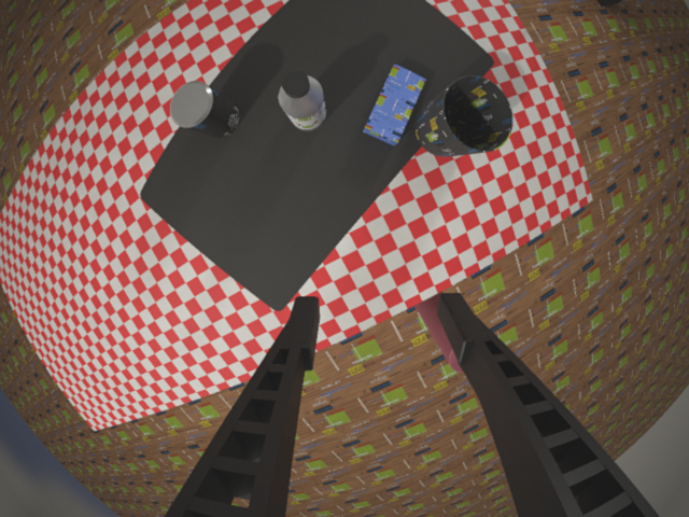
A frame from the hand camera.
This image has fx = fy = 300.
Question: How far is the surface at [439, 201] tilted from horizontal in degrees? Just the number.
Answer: 0

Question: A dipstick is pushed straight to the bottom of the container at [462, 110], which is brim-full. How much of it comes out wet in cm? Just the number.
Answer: 14

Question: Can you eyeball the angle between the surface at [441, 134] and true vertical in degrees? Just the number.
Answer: 1

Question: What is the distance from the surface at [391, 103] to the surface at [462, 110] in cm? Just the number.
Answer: 13

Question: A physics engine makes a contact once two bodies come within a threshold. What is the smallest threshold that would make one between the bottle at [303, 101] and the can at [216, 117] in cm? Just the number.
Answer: 9

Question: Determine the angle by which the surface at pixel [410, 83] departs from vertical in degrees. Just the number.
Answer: 90

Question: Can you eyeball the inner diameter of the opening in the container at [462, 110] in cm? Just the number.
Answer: 10

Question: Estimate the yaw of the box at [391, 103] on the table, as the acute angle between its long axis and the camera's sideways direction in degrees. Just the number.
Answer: 67

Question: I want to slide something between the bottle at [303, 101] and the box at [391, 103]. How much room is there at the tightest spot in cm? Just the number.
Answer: 6

